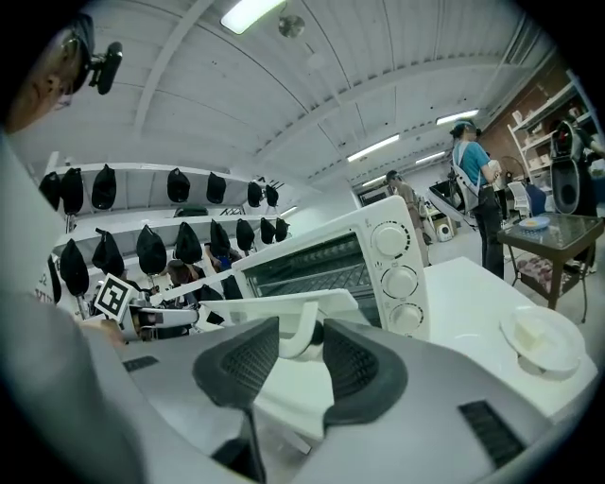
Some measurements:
distance from camera to the spot at <274, 193> (m) = 1.57
range the spot at <282, 179> to the spot at <387, 131> (m) = 2.79
the spot at <282, 179> depth estimate (m) = 3.10
spatial distance the spot at <323, 374> to the spot at <356, 154> (m) = 3.47
distance from camera to the spot at <387, 131> (m) = 2.55
the spot at <335, 146> to the spot at <274, 193> straight line (m) = 2.35
camera range to the spot at <356, 154> (m) = 2.64
